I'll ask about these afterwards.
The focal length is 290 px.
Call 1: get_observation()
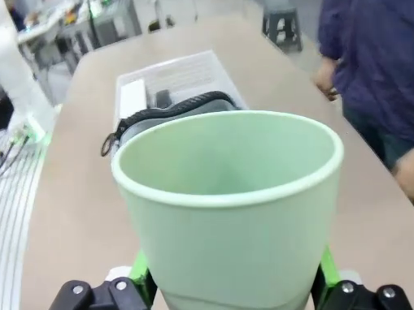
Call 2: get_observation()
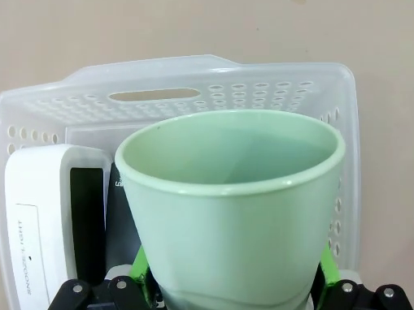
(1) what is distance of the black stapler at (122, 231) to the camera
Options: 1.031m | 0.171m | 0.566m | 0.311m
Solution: 0.171m
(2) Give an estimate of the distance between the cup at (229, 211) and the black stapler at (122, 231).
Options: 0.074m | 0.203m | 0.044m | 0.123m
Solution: 0.123m
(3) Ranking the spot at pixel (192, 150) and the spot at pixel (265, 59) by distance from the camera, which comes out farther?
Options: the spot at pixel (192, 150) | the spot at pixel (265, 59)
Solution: the spot at pixel (265, 59)
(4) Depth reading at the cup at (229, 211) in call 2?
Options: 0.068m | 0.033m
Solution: 0.068m
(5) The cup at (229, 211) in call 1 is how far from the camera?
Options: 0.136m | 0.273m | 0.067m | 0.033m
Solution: 0.067m
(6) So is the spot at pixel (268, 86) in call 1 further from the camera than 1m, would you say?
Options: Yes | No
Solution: No
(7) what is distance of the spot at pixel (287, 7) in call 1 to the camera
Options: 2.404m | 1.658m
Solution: 2.404m
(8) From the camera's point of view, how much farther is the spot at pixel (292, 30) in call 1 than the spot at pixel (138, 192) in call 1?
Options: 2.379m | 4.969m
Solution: 2.379m
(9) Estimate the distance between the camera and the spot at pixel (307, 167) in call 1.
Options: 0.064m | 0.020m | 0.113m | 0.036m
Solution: 0.113m
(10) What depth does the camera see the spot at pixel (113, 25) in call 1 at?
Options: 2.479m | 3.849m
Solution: 2.479m
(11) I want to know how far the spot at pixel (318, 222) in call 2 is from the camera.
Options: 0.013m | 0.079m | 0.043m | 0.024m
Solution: 0.079m
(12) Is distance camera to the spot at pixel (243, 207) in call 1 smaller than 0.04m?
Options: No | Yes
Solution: No
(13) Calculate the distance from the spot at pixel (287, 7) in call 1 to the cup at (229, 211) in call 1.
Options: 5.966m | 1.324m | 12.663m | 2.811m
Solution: 2.811m
